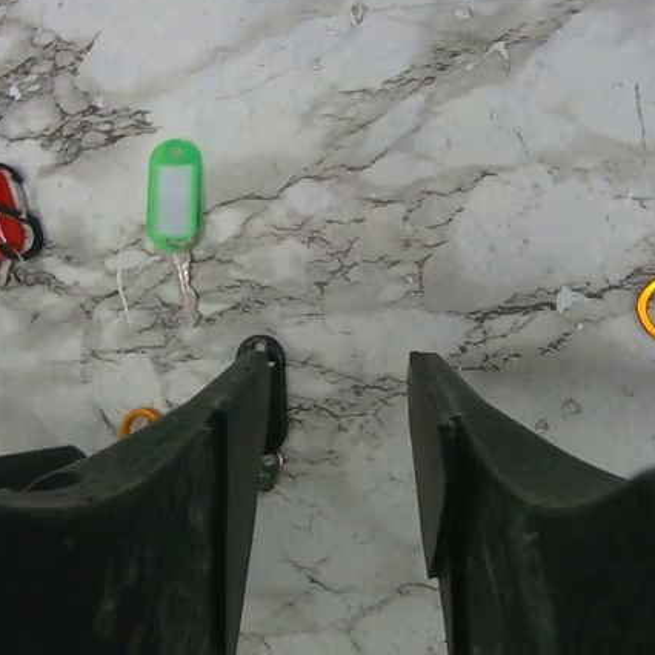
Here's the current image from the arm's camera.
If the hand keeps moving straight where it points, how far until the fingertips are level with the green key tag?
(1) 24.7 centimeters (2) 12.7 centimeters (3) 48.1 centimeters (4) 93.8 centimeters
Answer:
2
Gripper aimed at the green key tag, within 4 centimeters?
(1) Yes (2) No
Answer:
2
